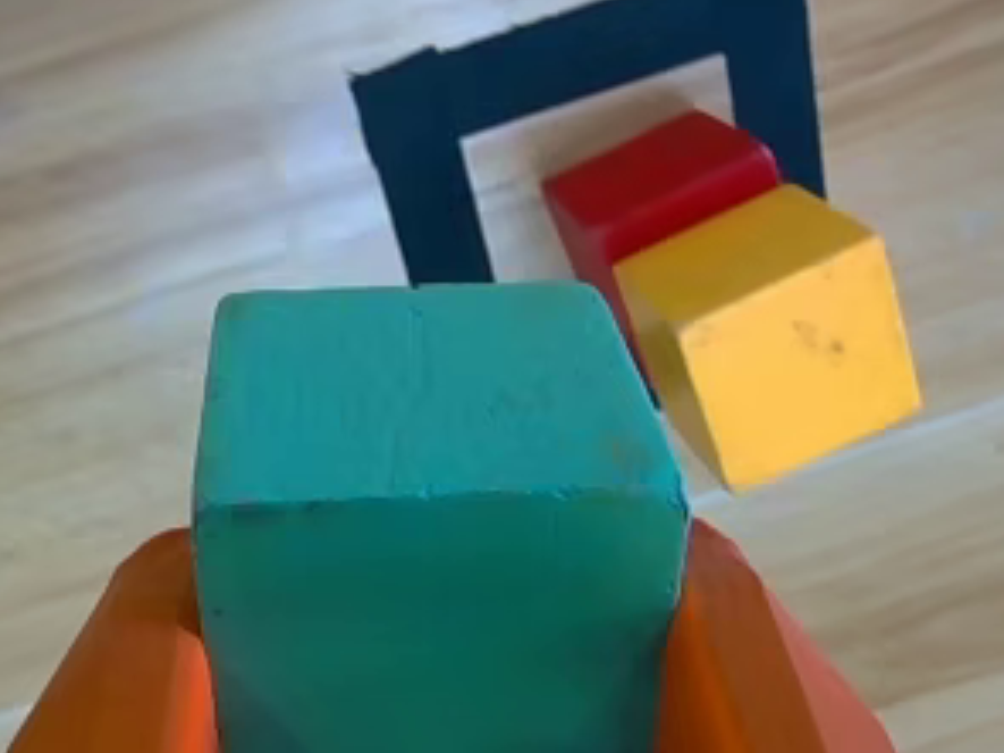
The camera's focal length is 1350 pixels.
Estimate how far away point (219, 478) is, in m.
0.109
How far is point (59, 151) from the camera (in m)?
0.291
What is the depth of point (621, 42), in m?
0.296
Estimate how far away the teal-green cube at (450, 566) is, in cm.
11.2
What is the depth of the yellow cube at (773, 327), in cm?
26.3
